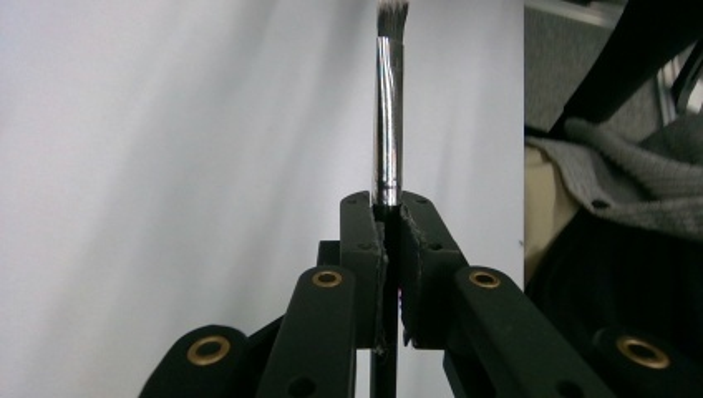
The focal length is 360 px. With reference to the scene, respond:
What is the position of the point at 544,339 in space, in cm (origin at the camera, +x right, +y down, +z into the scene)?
(3.0, 2.2, 5.5)

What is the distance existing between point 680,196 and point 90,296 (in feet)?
1.27

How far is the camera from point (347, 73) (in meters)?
0.23

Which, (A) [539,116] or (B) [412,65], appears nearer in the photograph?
(B) [412,65]

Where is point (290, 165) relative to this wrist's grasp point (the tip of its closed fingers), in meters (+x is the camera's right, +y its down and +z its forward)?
(-0.044, -0.027, 0.091)

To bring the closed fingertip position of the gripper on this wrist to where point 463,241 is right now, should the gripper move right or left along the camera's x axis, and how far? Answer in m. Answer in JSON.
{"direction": "right", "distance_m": 0.053}

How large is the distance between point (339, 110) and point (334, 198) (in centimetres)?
5.7

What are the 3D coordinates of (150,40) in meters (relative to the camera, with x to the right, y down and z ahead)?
(-0.125, -0.098, 0.220)

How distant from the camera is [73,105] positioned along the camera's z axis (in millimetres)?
201

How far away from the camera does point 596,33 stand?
1172 millimetres

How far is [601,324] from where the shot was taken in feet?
0.88

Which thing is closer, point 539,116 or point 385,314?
point 385,314

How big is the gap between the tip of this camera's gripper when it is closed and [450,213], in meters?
0.10

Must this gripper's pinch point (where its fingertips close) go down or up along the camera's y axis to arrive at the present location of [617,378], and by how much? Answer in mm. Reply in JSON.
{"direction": "down", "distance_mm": 19}

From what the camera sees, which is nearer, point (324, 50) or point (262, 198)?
point (262, 198)

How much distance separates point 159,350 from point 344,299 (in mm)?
142

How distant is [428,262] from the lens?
77 mm

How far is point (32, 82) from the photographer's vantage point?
20.2 cm

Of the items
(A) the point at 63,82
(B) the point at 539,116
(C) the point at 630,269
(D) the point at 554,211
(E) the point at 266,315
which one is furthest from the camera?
(B) the point at 539,116

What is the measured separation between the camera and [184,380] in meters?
0.05

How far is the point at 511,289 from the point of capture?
0.07 m

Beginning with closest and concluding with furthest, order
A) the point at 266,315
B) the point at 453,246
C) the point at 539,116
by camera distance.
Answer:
the point at 453,246 → the point at 266,315 → the point at 539,116

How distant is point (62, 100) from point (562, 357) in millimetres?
257

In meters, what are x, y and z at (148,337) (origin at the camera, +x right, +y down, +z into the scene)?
(-0.095, 0.064, 0.167)

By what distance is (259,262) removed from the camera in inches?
7.25

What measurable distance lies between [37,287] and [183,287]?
0.07m
